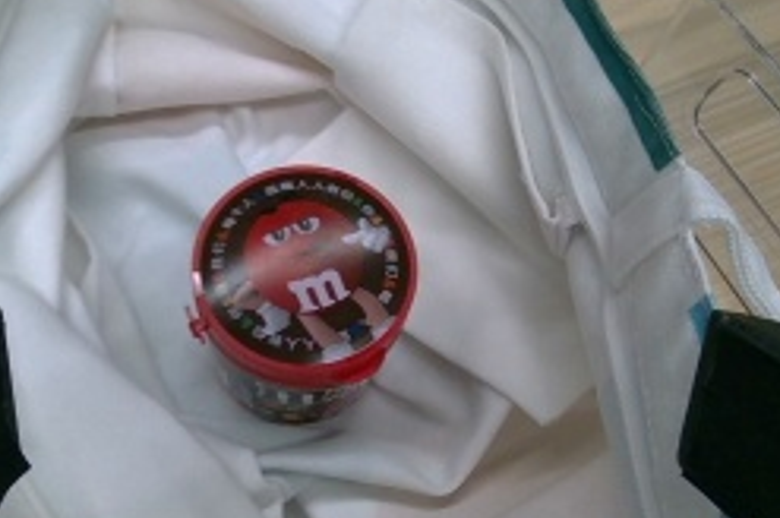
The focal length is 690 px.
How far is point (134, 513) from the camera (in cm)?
17.9
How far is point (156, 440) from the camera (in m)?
0.189
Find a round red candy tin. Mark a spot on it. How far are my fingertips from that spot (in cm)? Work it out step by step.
Where the fingertips would meet: pixel (361, 344), depth ≈ 11.2 cm
Round red candy tin: pixel (301, 251), depth ≈ 19.2 cm
Forward = object depth − fingertip depth = 19.2 − 11.2 = 8.0 cm
Right of the fingertips ≈ -1.0 cm
Down from the fingertips ≈ -2.5 cm
Distance = √(forward² + right² + down²) = √(8.0² + (-1.0)² + (-2.5)²) = 8.4 cm
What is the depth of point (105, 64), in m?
0.267
